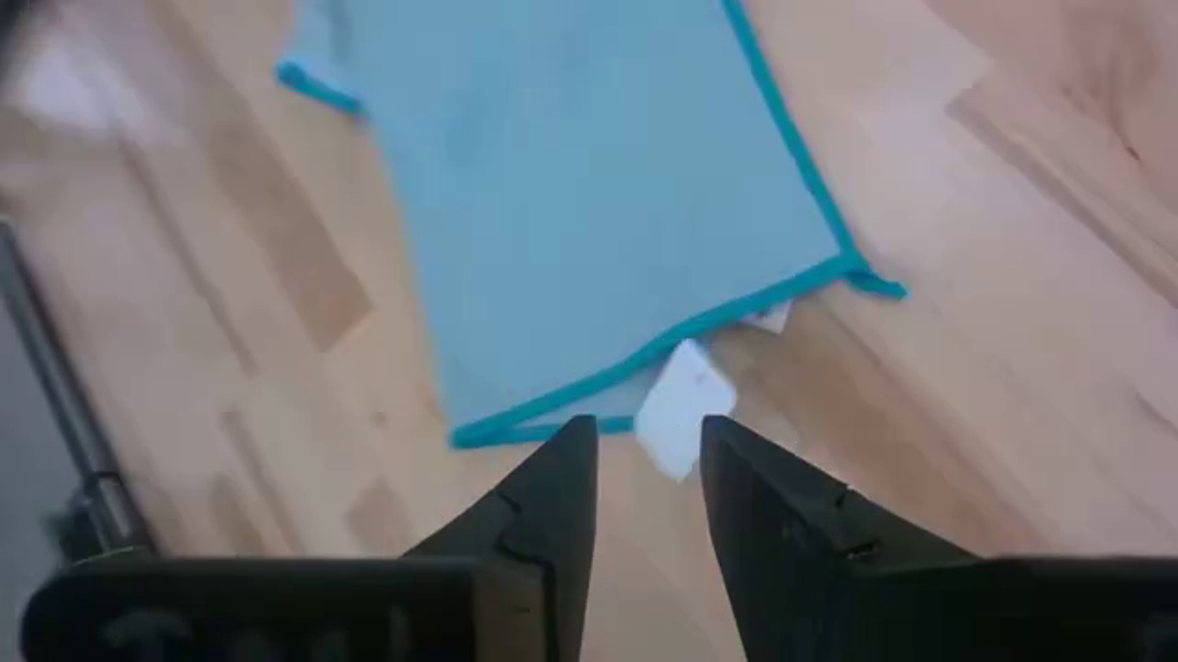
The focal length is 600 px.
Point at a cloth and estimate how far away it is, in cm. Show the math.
Location: (623, 219)
Opposite edges: (407, 242), (768, 71)
Apparent size = √((768 − 407)² + (242 − 71)²) = 399 px
Physical size ≈ 18.6 cm
Depth = focal length × physical size ÷ apparent size = 600 × 18.6 ÷ 399 = 28.0 cm
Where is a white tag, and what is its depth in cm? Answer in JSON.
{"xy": [692, 392], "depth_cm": 23.1}
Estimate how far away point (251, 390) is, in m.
0.348
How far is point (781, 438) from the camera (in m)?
0.231
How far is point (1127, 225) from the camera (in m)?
0.190
